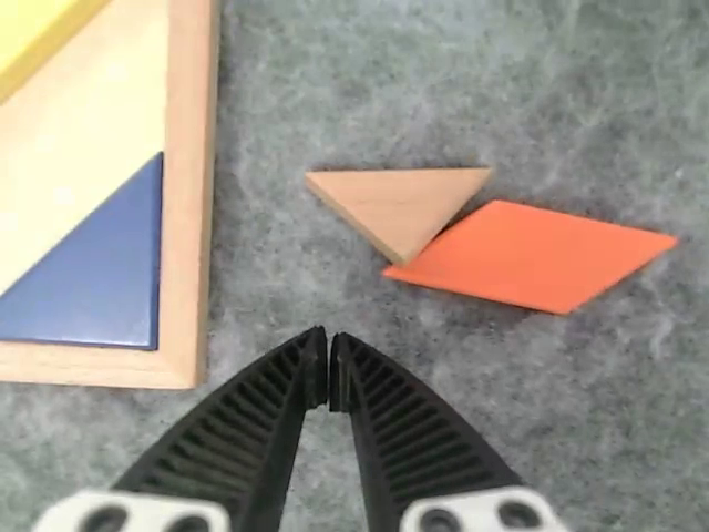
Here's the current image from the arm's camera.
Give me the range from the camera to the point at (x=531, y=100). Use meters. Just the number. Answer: 0.132
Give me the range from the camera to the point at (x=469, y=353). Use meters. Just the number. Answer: 0.139
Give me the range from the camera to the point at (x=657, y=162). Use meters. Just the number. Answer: 0.134
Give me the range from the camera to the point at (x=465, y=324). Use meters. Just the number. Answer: 0.138
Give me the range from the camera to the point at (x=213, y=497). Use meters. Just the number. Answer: 0.079
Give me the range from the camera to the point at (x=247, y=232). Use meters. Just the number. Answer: 0.135
